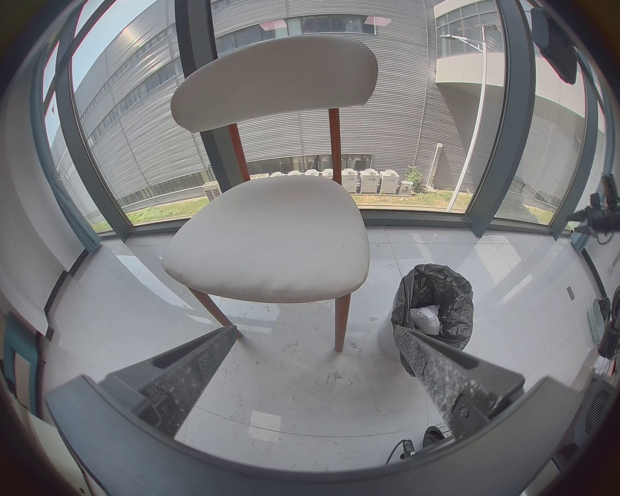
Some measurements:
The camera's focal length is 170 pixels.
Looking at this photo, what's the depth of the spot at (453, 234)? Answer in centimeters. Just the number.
83.5
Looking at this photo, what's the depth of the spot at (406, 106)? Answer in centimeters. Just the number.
54.6
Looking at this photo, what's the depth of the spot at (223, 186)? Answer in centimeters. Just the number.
72.5
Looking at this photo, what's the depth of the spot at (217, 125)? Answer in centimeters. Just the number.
33.6
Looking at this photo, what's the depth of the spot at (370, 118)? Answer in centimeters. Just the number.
61.6
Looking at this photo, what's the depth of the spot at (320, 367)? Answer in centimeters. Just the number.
47.9
